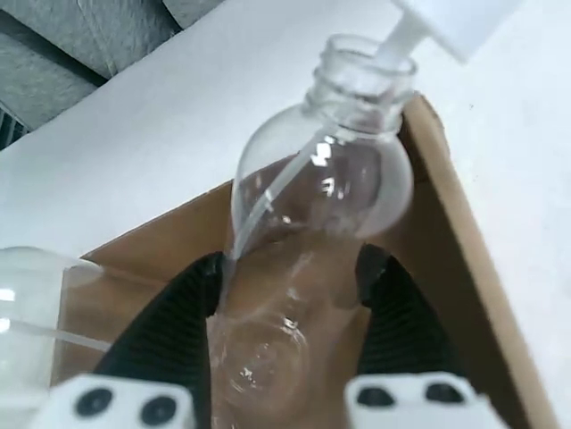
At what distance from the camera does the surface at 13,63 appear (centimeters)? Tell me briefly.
The range from the camera to the surface at 13,63 is 31.7 cm.

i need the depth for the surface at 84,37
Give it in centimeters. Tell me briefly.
In camera coordinates, the surface at 84,37 has a depth of 30.0 cm.

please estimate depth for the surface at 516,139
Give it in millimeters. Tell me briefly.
The camera is separated from the surface at 516,139 by 148 mm.

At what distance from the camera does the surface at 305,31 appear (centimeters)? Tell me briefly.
From where the picture was taken, the surface at 305,31 is about 23.3 cm away.

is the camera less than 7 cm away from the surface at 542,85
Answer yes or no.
no

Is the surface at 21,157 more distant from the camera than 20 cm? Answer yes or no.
yes

